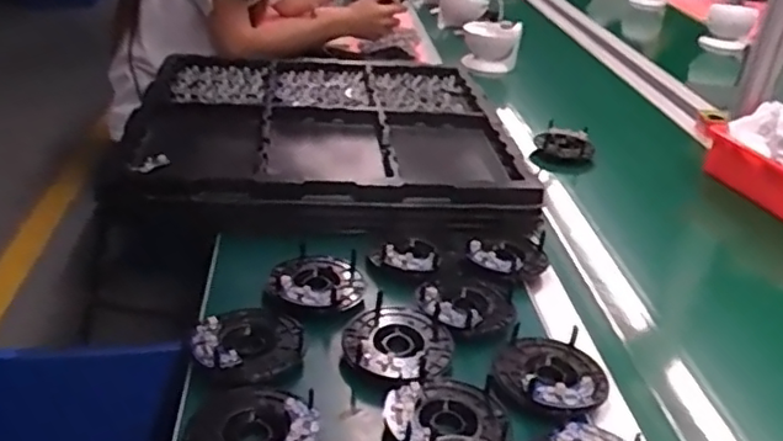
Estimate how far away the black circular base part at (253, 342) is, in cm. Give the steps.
Opposite edges: (189, 347), (303, 337)
Actual size ≈ 10.4 cm
Size in pixels = √((303 − 189)² + (347 − 337)²) = 114 px
Focal length ≈ 710 px
Depth = focal length × actual size ÷ size in pixels = 710 × 10.4 ÷ 114 = 64.8 cm
